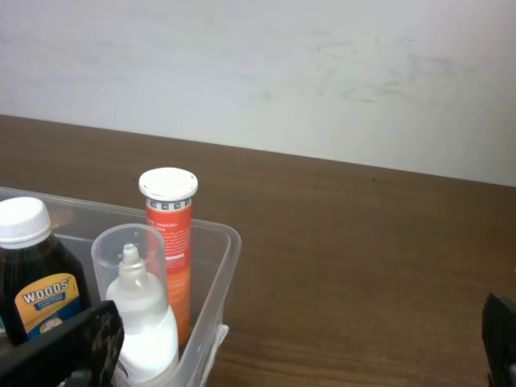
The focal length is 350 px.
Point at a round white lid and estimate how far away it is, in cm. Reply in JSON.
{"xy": [168, 184], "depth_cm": 21.2}
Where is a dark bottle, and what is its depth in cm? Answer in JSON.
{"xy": [39, 294], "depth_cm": 22.6}
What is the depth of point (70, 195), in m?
0.441
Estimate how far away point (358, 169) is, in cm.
61.3
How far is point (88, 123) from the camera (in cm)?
63.0
